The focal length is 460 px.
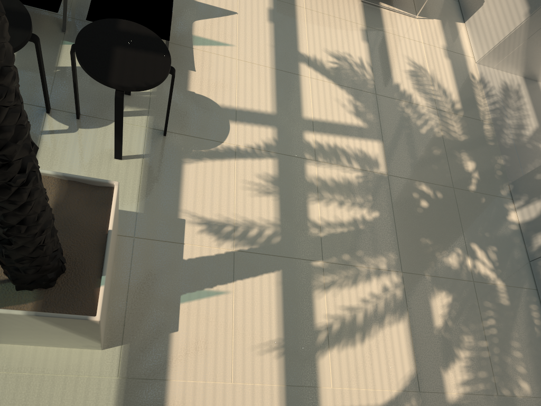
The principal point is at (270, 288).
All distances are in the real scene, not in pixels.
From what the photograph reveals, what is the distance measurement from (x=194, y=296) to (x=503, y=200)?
3.77m

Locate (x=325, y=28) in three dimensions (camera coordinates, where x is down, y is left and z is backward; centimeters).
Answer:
(-310, -65, -548)

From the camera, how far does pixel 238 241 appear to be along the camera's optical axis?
3977 mm

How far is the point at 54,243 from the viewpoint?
8.12 feet

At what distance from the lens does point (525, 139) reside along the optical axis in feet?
19.1

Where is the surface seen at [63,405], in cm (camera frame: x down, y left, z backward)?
(78, 138, -307)

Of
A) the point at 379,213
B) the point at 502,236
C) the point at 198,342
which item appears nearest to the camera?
the point at 198,342

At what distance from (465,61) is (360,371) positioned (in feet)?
15.5

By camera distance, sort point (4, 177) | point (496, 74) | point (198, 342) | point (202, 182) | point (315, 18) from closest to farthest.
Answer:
point (4, 177)
point (198, 342)
point (202, 182)
point (315, 18)
point (496, 74)

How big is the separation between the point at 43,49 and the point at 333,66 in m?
3.01

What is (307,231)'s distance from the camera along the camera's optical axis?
424 cm

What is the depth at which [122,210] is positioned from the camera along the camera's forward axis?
12.3ft

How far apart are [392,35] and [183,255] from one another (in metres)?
4.24

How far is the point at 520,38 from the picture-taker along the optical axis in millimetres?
5840

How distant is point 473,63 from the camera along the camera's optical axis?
6.15m

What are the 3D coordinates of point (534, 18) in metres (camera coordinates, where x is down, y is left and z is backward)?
(-3.27, -3.20, -5.59)

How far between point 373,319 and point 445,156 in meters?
2.37

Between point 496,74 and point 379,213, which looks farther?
point 496,74

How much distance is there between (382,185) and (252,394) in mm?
2601

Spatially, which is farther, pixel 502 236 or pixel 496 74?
pixel 496 74

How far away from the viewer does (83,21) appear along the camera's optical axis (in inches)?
173

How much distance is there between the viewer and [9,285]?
267 cm

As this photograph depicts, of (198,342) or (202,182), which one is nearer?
(198,342)
